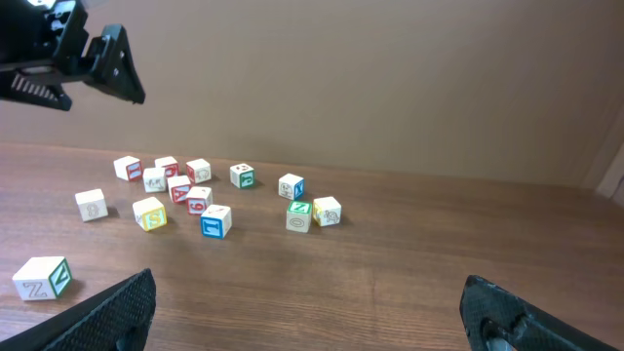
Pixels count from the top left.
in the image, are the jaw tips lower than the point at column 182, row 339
No.
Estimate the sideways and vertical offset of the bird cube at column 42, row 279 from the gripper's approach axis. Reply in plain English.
It's 252 millimeters left and 141 millimeters down.
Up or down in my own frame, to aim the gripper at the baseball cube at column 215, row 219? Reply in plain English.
Move down.
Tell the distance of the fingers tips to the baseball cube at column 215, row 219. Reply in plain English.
About 332 millimeters straight-line.
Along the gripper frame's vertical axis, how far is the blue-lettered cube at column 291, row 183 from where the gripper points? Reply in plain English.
It's 152 millimeters down in the gripper's frame.
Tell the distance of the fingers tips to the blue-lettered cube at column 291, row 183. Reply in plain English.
About 413 millimeters straight-line.
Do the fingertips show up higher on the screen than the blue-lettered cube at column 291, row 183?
No.
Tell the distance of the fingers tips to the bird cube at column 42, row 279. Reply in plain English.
About 327 millimeters straight-line.
